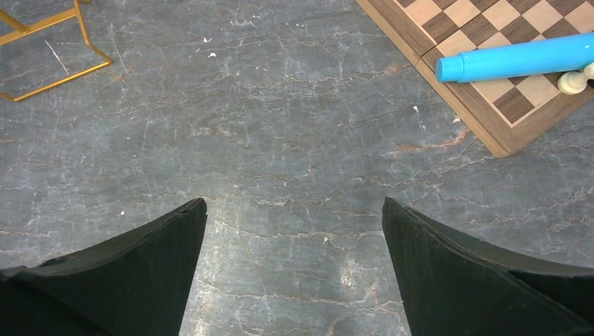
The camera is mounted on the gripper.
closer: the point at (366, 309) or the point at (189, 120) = The point at (366, 309)
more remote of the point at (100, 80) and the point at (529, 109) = The point at (100, 80)
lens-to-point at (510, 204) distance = 32.8 centimeters
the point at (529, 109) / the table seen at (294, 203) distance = 27.3 centimeters
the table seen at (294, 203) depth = 35.4 centimeters
